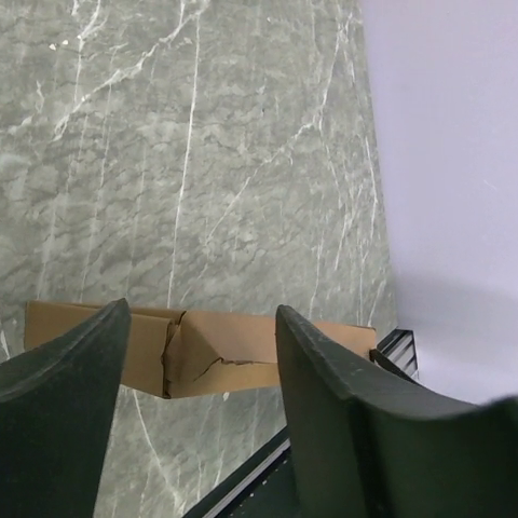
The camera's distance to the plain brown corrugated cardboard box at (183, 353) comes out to 0.165 m.
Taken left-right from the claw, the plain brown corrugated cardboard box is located 0.007 m left.
